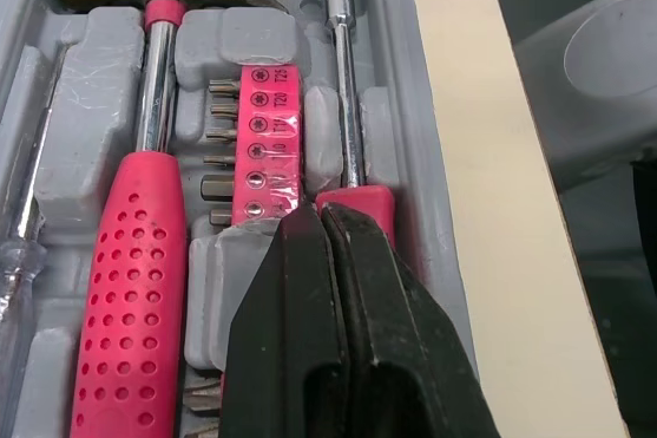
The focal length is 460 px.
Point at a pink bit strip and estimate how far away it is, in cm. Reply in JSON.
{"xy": [264, 137], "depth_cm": 11.7}
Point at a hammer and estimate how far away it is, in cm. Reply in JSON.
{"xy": [149, 231], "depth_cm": 10.5}
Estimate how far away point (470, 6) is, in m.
0.16
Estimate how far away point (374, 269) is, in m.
0.07
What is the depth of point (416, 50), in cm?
12.7
